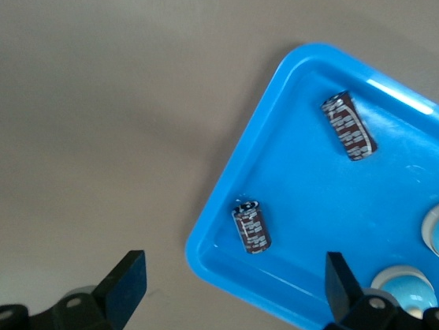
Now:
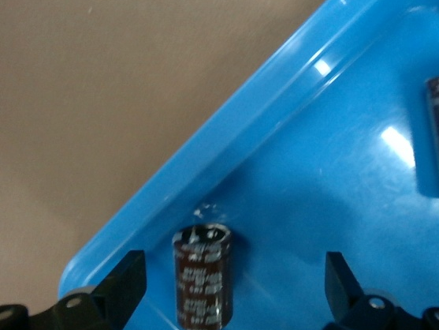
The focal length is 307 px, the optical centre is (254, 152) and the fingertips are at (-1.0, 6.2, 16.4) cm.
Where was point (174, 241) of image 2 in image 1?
[233, 214]
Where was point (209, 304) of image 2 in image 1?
[258, 236]
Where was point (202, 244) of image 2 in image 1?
[246, 211]
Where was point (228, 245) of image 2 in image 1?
[258, 208]
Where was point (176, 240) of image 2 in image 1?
[234, 213]
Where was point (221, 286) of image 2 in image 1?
[261, 227]
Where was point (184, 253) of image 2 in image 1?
[239, 217]
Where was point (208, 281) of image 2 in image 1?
[255, 226]
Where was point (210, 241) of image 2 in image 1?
[249, 208]
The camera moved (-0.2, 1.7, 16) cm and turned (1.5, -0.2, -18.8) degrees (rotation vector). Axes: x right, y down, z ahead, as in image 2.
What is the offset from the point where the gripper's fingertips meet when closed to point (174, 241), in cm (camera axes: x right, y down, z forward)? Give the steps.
Match in image 1: (233, 214)
Lens distortion: small
Without the rotation = (233, 214) rotated by (-1.5, 0.2, 18.8) degrees = (214, 212)
Parallax in x = 214 − 174 = 40 px
Pixels from centre = 214 − 254 = -40 px
Depth = (focal length × move right − pixels from centre × move ahead) ÷ parallax = (307 × (-0.2) − (-40) × 16) ÷ 40 = (-61.4 − (-640)) ÷ 40 = 578.6 ÷ 40 = 14.5 cm
Right of the camera = (x − centre x) × depth ÷ focal length = (174 − 254) × 14.5 ÷ 307 = -3.8 cm
Down from the camera = (y − centre y) × depth ÷ focal length = (241 − 152) × 14.5 ÷ 307 = 4.2 cm
Offset = (right, down, depth) − fingertips = (-3.8, 4.2, 14.5) − (-1.0, 6.2, 16.4) = (-2.8, -2.0, -1.9) cm
Would the fingertips close on that exact spot? no
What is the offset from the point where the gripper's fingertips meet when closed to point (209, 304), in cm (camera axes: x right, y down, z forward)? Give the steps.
Match in image 1: (258, 236)
Lens distortion: small
Without the rotation = (258, 236) rotated by (-1.5, 0.2, 18.8) degrees = (230, 242)
Parallax in y = 242 − 304 = -62 px
Pixels from centre = 242 − 152 = 90 px
Depth = (focal length × move down − pixels from centre × move ahead) ÷ parallax = (307 × 1.7 − 90 × 16) ÷ (-62) = (521.9 − 1440) ÷ (-62) = -918.1 ÷ (-62) = 14.8 cm
Right of the camera = (x − centre x) × depth ÷ focal length = (209 − 254) × 14.8 ÷ 307 = -2.2 cm
Down from the camera = (y − centre y) × depth ÷ focal length = (304 − 152) × 14.8 ÷ 307 = 7.3 cm
Offset = (right, down, depth) − fingertips = (-2.2, 7.3, 14.8) − (-1.0, 6.2, 16.4) = (-1.2, 1.1, -1.6) cm
Would the fingertips close on that exact spot? yes
